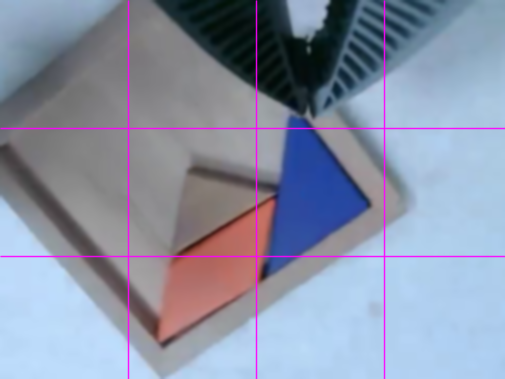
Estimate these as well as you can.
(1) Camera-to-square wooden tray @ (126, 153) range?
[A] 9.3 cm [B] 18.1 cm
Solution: B
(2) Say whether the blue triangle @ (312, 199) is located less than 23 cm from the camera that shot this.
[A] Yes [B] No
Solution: A
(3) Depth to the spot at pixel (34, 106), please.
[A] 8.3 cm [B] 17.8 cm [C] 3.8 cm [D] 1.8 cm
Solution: B
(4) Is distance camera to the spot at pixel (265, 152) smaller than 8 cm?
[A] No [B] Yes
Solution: A
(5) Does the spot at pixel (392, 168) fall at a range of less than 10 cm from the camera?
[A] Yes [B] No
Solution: B
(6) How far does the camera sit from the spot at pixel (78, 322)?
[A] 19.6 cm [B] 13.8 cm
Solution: A
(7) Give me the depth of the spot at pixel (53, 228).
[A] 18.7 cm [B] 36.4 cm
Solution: A
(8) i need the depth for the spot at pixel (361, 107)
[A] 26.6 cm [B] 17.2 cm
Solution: B
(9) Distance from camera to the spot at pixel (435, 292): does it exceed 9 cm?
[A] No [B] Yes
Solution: B
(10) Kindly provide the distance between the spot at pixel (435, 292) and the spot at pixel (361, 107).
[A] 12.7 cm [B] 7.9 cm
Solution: B
